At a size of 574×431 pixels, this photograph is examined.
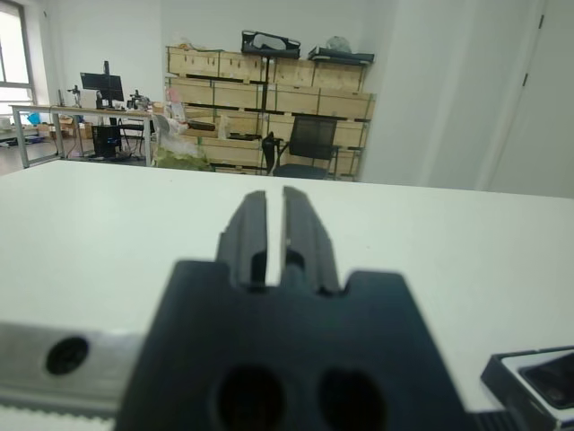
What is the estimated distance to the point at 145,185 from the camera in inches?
20.12

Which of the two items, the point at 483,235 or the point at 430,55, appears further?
the point at 430,55

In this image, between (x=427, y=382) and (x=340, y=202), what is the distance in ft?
1.617

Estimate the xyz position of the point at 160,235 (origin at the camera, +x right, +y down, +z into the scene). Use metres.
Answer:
(-0.137, 0.023, 0.328)

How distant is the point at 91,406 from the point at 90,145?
4.748 m

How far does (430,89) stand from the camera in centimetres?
234.0

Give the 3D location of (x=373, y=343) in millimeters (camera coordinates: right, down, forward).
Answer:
(18, 23, 47)

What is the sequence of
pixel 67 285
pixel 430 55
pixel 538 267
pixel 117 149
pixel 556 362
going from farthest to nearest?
pixel 117 149 → pixel 430 55 → pixel 538 267 → pixel 67 285 → pixel 556 362

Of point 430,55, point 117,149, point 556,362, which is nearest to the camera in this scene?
point 556,362

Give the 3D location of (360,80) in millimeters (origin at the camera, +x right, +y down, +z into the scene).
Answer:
(922, -1417, 2747)

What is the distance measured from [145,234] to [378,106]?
2.767 metres

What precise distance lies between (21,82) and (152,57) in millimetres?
2075

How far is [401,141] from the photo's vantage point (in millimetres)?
2576

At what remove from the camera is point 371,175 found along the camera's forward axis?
110.83 inches

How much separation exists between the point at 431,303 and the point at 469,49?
2725 mm

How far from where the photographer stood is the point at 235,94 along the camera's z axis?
2.901 metres

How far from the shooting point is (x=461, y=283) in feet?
0.920

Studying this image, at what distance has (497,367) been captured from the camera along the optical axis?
0.161m

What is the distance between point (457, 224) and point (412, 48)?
2.532 meters

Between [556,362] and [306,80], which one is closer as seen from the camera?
[556,362]

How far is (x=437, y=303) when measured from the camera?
0.247 metres

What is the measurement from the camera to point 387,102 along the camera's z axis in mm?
2505
